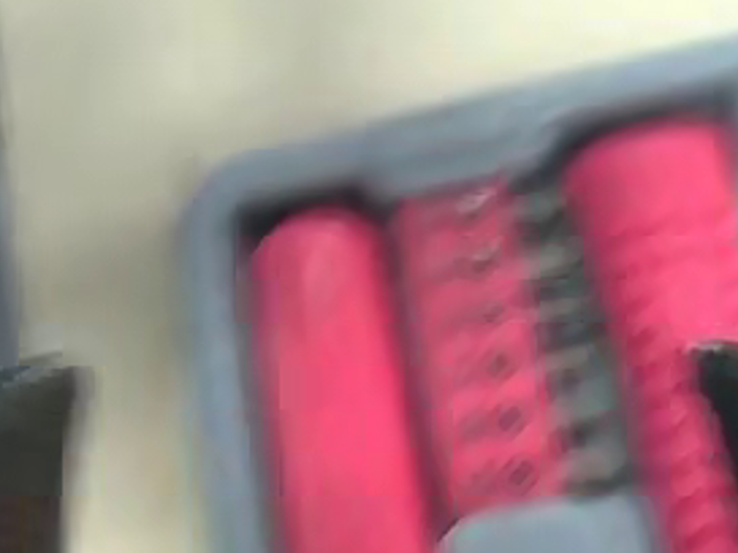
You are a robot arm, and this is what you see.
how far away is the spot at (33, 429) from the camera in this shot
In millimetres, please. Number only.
89

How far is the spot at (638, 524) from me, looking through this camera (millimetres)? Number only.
151

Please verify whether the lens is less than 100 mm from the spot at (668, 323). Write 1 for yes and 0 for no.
0

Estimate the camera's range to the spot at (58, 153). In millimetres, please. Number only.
190

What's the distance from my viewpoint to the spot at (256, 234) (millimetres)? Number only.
170

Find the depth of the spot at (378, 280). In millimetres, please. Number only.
165

